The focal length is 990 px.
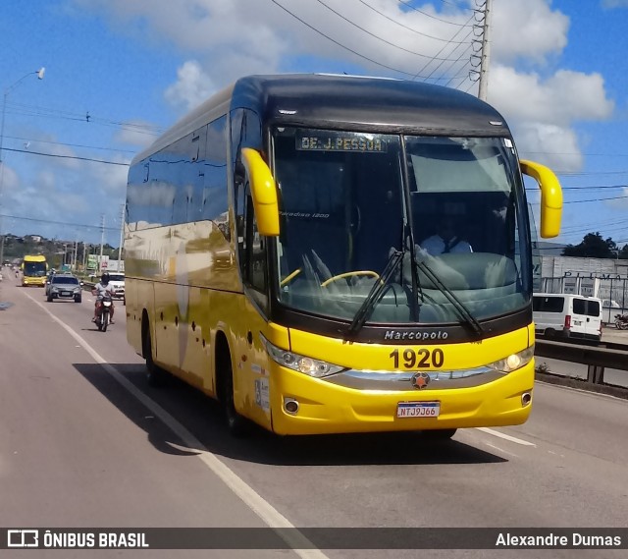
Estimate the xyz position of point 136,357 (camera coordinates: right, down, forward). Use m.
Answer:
(-3.73, 1.63, 20.77)

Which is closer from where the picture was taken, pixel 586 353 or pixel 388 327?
pixel 388 327

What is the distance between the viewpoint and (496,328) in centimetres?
894

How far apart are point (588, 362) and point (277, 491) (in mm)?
10623

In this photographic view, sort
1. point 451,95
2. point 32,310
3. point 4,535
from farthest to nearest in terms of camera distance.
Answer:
point 32,310 → point 451,95 → point 4,535

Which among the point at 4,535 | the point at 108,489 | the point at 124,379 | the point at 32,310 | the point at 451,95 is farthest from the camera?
the point at 32,310

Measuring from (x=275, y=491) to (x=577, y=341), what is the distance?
2035 centimetres

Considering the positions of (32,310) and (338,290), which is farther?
(32,310)

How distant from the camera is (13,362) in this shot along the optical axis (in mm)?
18922

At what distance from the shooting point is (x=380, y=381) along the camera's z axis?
8.61 metres

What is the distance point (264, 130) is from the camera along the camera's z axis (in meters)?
9.01

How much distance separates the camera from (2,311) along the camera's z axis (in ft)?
131

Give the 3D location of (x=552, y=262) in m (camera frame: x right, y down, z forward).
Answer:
(17.94, -1.25, 74.00)

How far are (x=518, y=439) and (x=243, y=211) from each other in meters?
4.30

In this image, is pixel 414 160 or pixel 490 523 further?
pixel 414 160

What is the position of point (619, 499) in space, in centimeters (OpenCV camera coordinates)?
(253, 182, 817)

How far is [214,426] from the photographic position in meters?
11.4

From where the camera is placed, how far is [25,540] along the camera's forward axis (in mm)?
6602

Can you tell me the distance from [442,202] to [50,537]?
14.9 ft

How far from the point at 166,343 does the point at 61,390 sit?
1.90m

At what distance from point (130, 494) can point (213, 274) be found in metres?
3.59

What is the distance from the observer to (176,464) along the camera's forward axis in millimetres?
9203

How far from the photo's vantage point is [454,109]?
9.48 m
